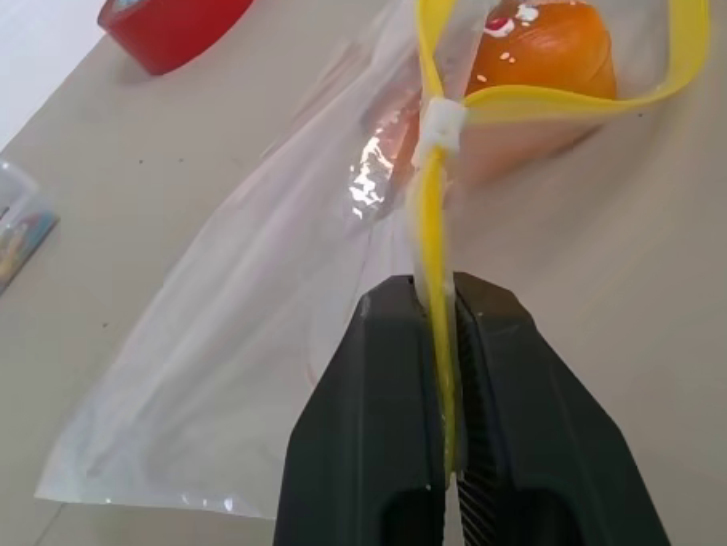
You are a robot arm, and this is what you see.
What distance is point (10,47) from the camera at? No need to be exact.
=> around 67 cm
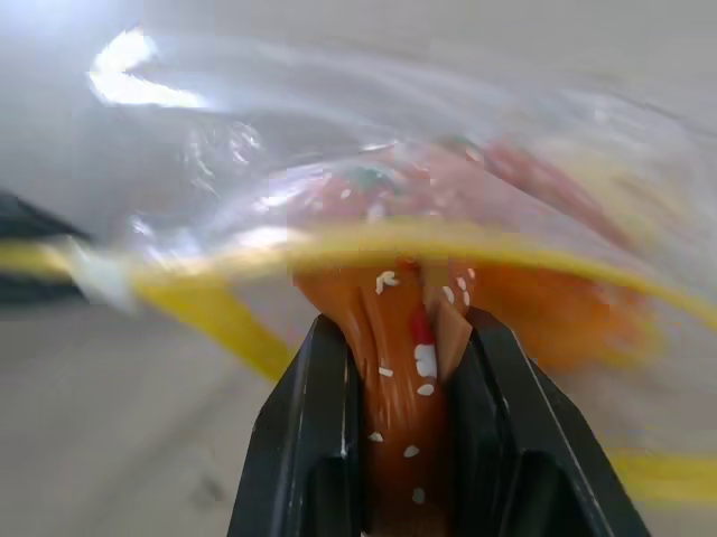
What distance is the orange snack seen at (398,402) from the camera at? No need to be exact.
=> around 6 cm
